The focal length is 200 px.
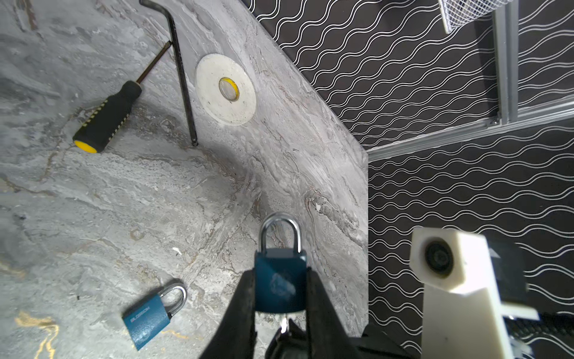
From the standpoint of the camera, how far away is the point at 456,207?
0.586m

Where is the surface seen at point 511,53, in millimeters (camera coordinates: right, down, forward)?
(486, -226, 422)

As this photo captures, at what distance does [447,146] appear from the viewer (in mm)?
674

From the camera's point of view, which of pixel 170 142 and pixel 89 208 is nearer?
pixel 89 208

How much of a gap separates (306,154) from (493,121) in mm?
579

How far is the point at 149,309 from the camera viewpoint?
0.721 ft

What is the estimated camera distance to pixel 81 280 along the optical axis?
7.77 inches

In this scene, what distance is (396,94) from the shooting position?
0.603 meters

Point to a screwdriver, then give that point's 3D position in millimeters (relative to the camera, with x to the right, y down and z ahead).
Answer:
[105,118], at (-186, -48, 212)

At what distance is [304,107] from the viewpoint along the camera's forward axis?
540 mm

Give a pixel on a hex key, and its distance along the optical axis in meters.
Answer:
(183, 78), 0.301 meters

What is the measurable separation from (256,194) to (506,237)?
2.037 feet

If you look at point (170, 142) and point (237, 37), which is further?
point (237, 37)

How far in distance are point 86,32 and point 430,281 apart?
0.398m

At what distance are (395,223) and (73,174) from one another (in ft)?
2.584

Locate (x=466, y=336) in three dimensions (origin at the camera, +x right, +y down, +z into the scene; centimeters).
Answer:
(10.0, 8.6, 10.9)

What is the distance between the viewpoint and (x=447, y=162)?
653mm

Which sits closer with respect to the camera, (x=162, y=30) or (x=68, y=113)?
(x=68, y=113)

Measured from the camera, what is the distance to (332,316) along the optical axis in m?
0.064

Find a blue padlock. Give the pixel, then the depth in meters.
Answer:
(279,287), 0.080 meters
